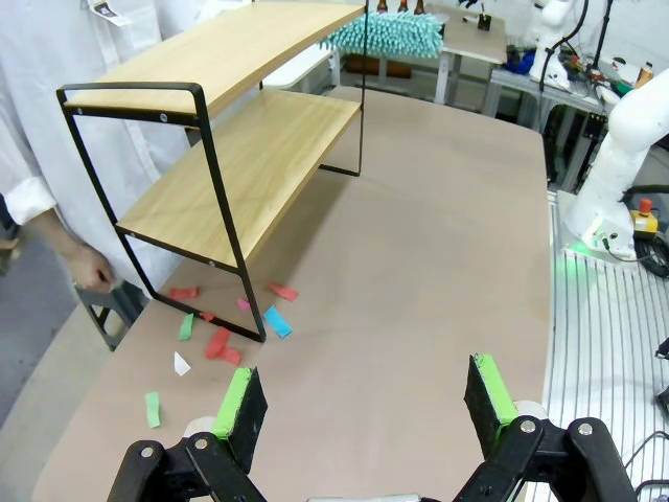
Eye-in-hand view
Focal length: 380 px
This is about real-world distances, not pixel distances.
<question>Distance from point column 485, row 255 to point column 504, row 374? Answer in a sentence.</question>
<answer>Between point column 504, row 374 and point column 485, row 255, the distance is 219 mm.</answer>
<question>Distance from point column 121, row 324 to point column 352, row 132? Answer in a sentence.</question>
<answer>Between point column 352, row 132 and point column 121, row 324, the distance is 1229 mm.</answer>
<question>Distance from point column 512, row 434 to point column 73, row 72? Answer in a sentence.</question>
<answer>Between point column 73, row 72 and point column 512, row 434, the distance is 674 mm.</answer>
